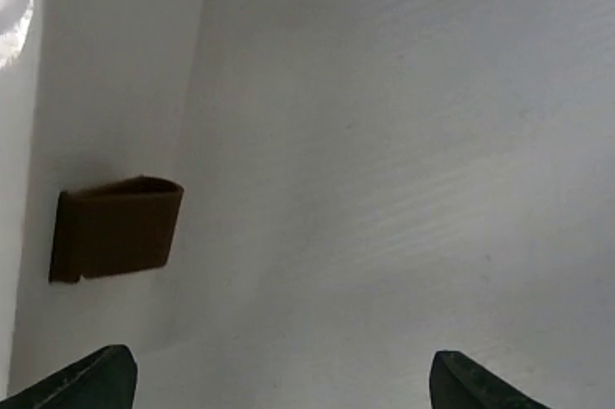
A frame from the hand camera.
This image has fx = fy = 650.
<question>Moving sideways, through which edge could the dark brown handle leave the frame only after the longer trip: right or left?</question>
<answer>Right.</answer>
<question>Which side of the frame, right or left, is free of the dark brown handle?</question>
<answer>Right.</answer>
